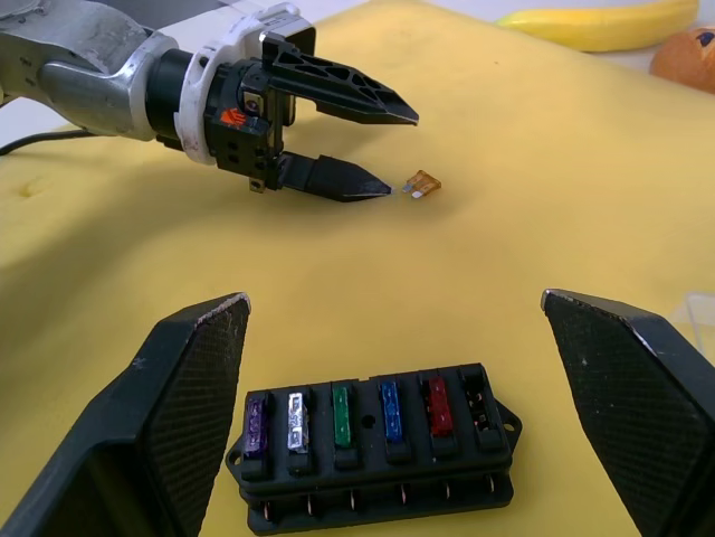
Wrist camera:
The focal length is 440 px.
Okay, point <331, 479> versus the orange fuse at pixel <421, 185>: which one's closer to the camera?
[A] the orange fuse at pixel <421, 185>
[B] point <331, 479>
B
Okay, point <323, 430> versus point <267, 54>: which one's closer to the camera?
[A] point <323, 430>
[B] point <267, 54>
A
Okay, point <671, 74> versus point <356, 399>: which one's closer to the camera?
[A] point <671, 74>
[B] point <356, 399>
B
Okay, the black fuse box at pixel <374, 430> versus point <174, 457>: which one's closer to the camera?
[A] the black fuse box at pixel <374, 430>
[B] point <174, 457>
B
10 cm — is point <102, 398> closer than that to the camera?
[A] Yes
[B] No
A
